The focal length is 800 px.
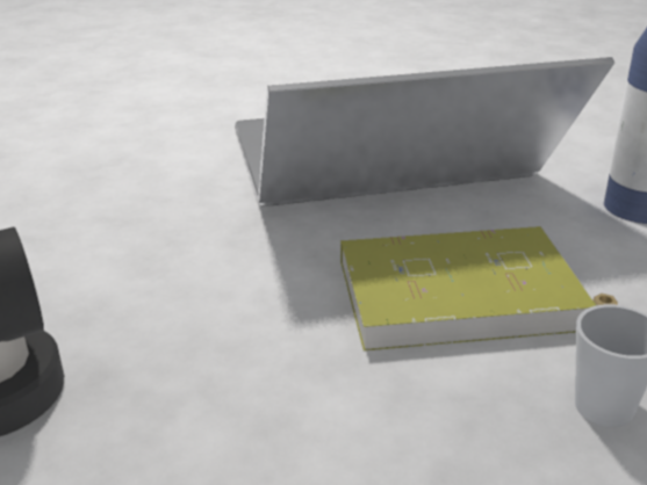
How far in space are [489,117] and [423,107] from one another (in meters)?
0.09

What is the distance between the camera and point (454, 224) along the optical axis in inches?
34.98

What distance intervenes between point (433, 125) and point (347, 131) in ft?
0.31

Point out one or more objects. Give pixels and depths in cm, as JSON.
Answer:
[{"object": "book", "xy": [460, 288], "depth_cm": 73.6}, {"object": "cup", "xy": [612, 374], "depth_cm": 58.6}, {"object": "laptop", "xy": [412, 129], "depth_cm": 83.5}]

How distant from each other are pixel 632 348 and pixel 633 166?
0.30m

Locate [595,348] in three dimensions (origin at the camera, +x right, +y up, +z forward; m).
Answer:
(0.199, -0.078, 0.584)

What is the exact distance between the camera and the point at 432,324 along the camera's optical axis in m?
0.70

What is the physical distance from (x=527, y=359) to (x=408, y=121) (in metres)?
0.27

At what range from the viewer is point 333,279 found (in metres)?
0.80

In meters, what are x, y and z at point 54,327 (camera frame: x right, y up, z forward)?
(-0.246, -0.078, 0.736)

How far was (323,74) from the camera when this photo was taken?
1.30 metres

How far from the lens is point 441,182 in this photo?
960 mm

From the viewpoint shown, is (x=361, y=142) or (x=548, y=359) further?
(x=361, y=142)

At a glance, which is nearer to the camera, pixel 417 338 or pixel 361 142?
pixel 417 338

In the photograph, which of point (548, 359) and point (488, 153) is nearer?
point (548, 359)

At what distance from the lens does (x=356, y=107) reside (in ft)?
2.55

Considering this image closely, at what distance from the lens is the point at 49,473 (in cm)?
58.8

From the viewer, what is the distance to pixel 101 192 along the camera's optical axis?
962 millimetres
